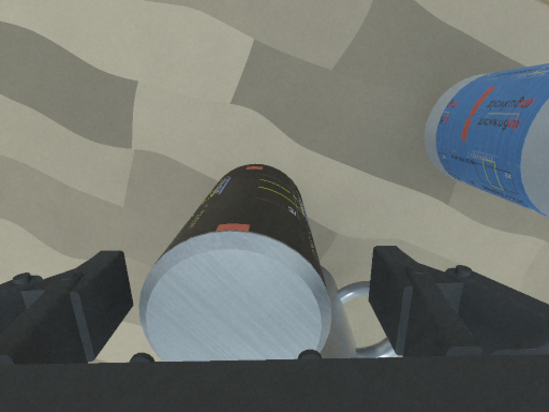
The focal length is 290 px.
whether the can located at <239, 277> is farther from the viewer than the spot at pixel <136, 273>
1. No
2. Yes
1. No
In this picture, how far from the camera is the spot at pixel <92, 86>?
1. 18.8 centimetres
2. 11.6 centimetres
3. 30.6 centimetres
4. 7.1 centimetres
1. 18.8 centimetres
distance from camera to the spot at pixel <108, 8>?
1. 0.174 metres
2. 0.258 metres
1. 0.174 metres
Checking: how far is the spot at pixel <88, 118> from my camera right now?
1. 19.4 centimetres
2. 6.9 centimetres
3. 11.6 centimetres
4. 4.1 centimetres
1. 19.4 centimetres
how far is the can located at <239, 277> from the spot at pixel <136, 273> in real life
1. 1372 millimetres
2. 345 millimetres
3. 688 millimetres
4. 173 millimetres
4. 173 millimetres
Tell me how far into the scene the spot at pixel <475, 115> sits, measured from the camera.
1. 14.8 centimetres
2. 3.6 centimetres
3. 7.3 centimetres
1. 14.8 centimetres
